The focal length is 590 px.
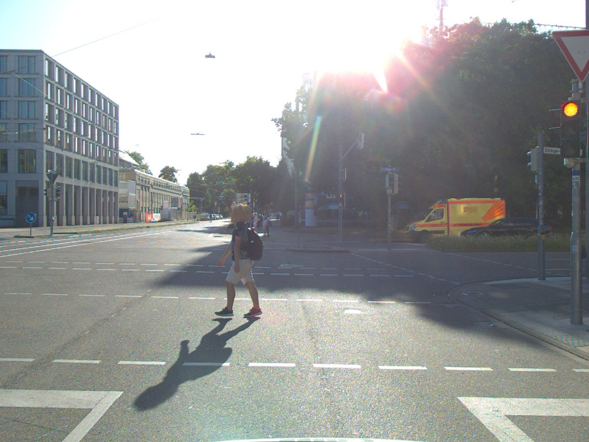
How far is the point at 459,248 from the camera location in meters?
24.8

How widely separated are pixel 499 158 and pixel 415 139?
666cm

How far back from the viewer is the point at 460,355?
7.10 metres

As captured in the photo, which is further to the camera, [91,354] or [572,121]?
[572,121]

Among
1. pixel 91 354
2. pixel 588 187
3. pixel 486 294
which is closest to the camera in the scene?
pixel 91 354

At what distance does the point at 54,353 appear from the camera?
22.2ft

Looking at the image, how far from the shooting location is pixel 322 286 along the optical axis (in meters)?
13.8

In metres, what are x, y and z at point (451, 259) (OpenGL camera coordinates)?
(5.60, -1.31, -21.20)

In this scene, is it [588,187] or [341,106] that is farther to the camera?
[341,106]

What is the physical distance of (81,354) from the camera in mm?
6691

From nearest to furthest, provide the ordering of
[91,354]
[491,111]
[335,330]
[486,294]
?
[91,354] → [335,330] → [486,294] → [491,111]

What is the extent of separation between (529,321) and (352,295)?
3773 mm

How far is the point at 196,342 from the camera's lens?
7464mm

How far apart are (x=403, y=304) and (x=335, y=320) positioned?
2259 mm

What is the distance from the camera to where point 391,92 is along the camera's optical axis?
4709cm

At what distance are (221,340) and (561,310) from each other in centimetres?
595

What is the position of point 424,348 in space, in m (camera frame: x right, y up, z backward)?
(1.61, -1.51, -7.37)

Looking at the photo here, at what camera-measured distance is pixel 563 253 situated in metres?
22.9

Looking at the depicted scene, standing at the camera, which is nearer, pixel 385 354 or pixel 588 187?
pixel 385 354

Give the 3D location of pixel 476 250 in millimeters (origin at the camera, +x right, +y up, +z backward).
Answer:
(7485, -1148, -24431)

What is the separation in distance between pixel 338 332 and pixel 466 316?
9.17 feet

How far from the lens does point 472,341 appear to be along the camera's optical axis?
782 centimetres

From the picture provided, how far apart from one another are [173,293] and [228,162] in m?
67.5
